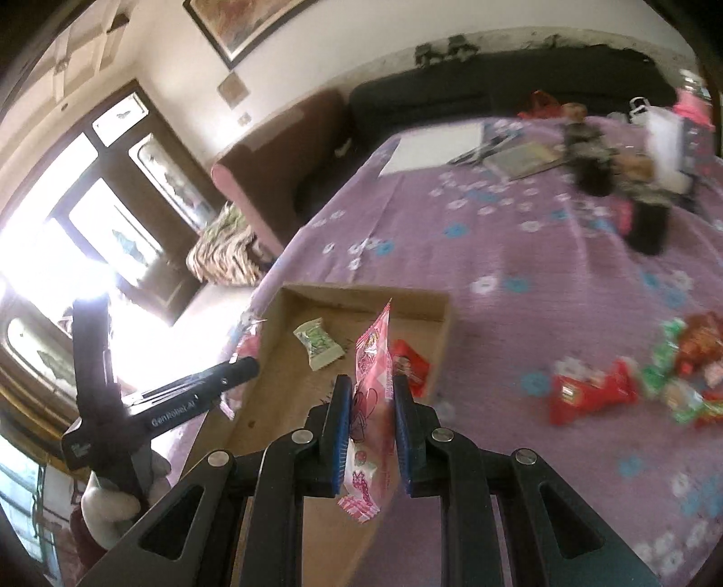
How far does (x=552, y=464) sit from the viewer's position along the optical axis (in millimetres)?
135

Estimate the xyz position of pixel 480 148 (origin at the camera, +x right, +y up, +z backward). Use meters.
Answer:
(0.191, 0.278, -0.390)

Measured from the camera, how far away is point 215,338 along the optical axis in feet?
6.05

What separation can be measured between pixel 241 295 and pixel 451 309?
2.12 m

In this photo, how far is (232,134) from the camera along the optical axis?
2.07 metres

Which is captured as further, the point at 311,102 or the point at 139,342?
the point at 139,342

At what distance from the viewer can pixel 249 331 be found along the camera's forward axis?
245 millimetres

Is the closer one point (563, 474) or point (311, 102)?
point (563, 474)

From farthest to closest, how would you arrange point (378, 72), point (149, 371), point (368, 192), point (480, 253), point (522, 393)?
point (149, 371) → point (378, 72) → point (368, 192) → point (480, 253) → point (522, 393)

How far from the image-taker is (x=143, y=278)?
2.22 metres

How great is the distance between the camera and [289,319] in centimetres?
32.3

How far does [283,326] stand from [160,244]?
3010 millimetres

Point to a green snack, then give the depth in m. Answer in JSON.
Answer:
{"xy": [319, 346], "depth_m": 0.262}

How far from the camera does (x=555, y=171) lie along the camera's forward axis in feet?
0.96

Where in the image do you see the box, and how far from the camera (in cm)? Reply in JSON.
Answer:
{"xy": [362, 291], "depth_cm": 25.9}

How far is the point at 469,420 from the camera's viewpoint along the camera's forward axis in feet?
0.60

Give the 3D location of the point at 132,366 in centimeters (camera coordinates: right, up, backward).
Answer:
(-258.5, -61.3, -217.8)

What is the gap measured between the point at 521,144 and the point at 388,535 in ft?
1.76

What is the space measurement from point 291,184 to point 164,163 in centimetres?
227.4
